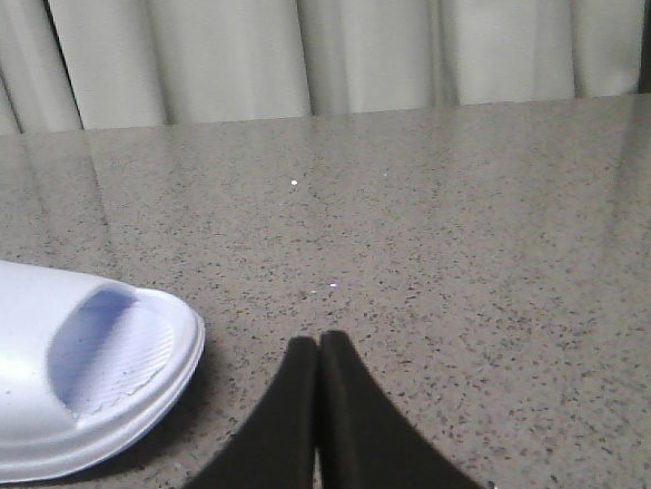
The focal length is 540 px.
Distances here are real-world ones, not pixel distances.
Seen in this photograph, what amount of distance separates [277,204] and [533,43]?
1.171ft

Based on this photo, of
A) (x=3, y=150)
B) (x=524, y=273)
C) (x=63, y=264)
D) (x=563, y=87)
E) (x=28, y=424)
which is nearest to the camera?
(x=28, y=424)

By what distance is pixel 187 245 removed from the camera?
13.66 inches

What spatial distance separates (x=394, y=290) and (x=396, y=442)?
21.2 cm

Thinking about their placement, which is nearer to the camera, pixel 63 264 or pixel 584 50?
pixel 63 264

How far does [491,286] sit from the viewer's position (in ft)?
0.924

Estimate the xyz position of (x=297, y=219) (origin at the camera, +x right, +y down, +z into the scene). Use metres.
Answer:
(-0.019, -0.017, 0.370)

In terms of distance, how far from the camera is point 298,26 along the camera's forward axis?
0.578 meters

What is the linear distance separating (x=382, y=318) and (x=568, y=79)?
1.510 ft

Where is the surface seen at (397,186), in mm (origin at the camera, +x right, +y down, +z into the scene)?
(55, -44, 410)

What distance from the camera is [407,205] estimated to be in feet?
1.240

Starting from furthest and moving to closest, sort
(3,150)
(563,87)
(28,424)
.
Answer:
(563,87) > (3,150) > (28,424)

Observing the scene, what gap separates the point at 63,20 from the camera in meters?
0.565

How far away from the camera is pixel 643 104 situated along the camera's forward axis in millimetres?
557

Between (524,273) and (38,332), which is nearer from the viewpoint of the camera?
(38,332)

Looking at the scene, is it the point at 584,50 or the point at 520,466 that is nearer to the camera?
the point at 520,466

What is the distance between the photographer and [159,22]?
1.926ft

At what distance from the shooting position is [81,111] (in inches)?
24.09

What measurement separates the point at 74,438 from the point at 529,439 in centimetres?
15.6

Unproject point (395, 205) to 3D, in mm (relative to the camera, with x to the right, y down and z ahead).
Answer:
(49, -27, 379)

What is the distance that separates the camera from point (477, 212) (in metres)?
0.361

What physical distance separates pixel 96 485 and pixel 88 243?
200 mm

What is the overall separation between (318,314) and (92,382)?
0.343 ft
